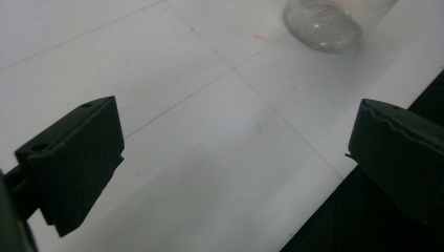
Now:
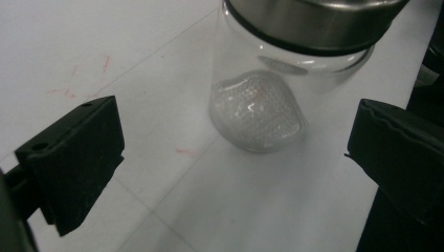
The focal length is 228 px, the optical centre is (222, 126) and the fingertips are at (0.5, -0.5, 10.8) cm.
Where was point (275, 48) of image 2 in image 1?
out of view
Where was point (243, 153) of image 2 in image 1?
[307, 49]
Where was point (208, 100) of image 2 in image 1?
[283, 8]
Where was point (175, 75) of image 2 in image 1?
out of view
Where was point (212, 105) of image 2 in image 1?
[285, 13]
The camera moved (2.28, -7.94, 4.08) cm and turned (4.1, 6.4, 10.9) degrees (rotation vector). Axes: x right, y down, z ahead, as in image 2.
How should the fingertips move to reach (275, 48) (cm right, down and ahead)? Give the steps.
Same point in image 1: out of view, so can't triangulate
Depth ≈ 15.5 cm
Right of the camera = (x − centre x) × depth ÷ focal length = (275 − 222) × 15.5 ÷ 228 = 3.6 cm
Down from the camera = (y − centre y) × depth ÷ focal length = (48 − 126) × 15.5 ÷ 228 = -5.3 cm
Offset = (right, down, depth) − fingertips = (3.6, -5.3, 15.5) − (0.5, -0.5, 10.8) = (3.1, -4.8, 4.7) cm
Between the fingers? no
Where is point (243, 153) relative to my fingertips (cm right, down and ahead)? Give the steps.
Same point in image 1: (307, 49)
Lens distortion: small
Corrected for the turn = (307, 49) rotated by (-4.1, -6.4, -10.9) degrees = (264, 57)
Parallax in y = 57 − 153 = -96 px
Pixels from centre = 57 − 126 = -69 px
Depth = (focal length × move down − pixels from centre × move ahead) ÷ parallax = (228 × (-7.94) − (-69) × 4.08) ÷ (-96) = (-1810.32 − (-281.52)) ÷ (-96) = -1528.8 ÷ (-96) = 15.9 cm
Right of the camera = (x − centre x) × depth ÷ focal length = (243 − 222) × 15.9 ÷ 228 = 1.5 cm
Down from the camera = (y − centre y) × depth ÷ focal length = (153 − 126) × 15.9 ÷ 228 = 1.9 cm
Offset = (right, down, depth) − fingertips = (1.5, 1.9, 15.9) − (0.5, -0.5, 10.8) = (1.0, 2.4, 5.1) cm
Between the fingers? no
